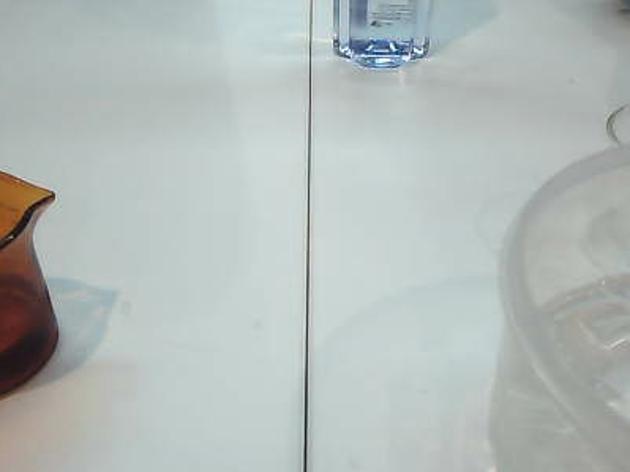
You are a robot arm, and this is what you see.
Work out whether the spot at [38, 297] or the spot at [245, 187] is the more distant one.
The spot at [245, 187].
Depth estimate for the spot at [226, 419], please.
About 9.5 inches.
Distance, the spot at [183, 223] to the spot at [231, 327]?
About 2.8 inches.
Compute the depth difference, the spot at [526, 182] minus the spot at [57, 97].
About -2.7 inches.
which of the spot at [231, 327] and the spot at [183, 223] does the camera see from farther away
The spot at [183, 223].
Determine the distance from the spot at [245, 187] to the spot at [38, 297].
About 4.9 inches.
